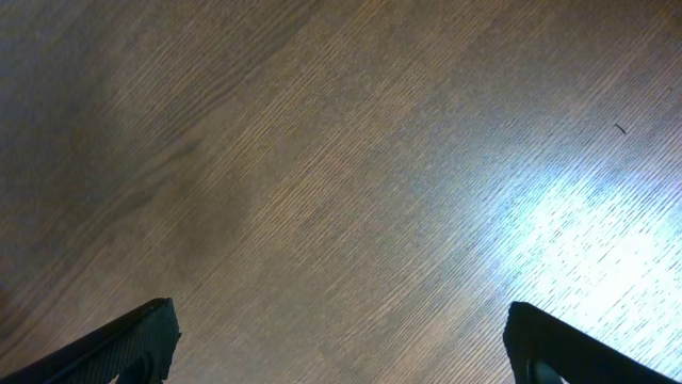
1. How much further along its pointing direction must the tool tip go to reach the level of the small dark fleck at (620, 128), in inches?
around 6.8 inches
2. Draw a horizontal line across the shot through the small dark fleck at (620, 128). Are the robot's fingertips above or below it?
below
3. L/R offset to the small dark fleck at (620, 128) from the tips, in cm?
20.2 centimetres to the right
